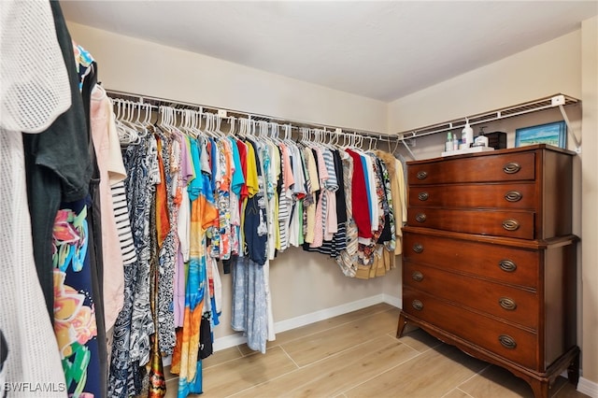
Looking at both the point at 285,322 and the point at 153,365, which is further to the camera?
the point at 285,322

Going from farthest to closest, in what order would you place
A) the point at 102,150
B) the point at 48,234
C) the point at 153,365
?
the point at 153,365, the point at 102,150, the point at 48,234

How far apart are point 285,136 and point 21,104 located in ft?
5.81

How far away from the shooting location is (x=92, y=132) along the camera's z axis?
0.85 metres

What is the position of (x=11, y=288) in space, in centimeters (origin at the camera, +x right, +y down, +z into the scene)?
(-52, 16, 48)

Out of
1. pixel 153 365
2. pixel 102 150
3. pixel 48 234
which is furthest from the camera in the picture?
pixel 153 365

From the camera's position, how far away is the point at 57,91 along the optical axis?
19.9 inches

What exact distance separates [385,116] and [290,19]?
1.72m

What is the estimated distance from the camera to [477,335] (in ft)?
5.52

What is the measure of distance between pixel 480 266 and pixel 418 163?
2.75 ft

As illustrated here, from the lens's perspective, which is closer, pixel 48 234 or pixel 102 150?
pixel 48 234

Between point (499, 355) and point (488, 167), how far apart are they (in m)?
1.13

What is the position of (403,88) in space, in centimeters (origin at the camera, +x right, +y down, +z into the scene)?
(98, -105, 252)

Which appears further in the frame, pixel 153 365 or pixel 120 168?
pixel 153 365

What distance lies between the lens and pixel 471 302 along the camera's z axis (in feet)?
5.62

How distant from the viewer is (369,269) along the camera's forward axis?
93.7 inches

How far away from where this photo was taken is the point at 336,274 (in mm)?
2672

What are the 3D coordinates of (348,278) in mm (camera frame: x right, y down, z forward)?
(514, 822, 2746)

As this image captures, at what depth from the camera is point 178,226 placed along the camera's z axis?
4.83ft

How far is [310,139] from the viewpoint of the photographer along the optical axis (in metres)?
2.34

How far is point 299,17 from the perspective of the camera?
4.97 ft

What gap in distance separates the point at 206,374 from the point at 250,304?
53cm

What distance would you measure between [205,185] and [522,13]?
6.72ft
